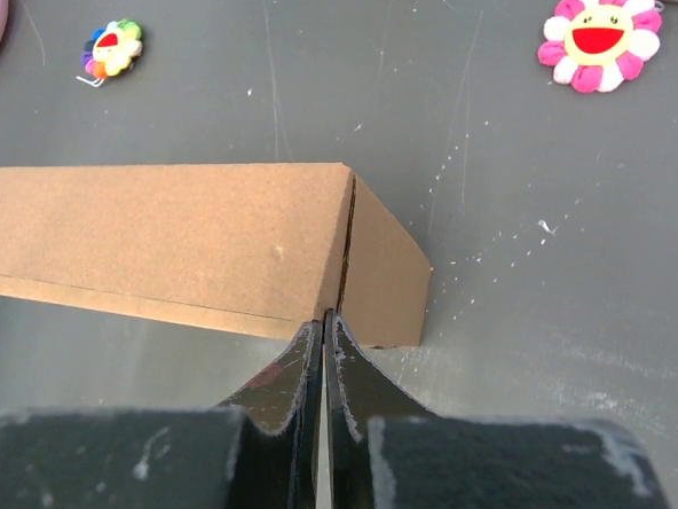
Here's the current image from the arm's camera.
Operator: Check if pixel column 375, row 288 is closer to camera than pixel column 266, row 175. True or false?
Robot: False.
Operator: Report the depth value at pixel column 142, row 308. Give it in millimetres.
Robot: 168
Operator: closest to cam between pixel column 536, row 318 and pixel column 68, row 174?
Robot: pixel column 68, row 174
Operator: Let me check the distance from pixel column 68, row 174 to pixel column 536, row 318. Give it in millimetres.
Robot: 284
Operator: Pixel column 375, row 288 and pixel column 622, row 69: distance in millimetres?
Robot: 238
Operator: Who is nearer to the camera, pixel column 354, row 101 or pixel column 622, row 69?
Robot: pixel column 622, row 69
